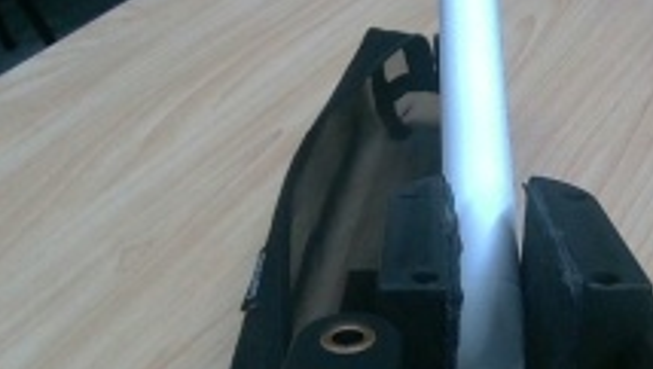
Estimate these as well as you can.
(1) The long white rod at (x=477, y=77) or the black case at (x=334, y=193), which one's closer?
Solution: The long white rod
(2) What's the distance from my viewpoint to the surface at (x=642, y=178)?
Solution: 31.0 cm
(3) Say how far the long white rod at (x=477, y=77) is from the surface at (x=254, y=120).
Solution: 26.2 cm
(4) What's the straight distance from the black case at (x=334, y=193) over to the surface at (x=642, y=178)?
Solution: 15.2 cm
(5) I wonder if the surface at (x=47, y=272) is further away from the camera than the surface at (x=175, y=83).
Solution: No
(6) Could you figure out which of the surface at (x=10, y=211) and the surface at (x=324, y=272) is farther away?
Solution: The surface at (x=10, y=211)
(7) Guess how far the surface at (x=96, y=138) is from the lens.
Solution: 40.0 cm
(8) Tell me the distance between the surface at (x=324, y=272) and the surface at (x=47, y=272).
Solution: 13.6 cm
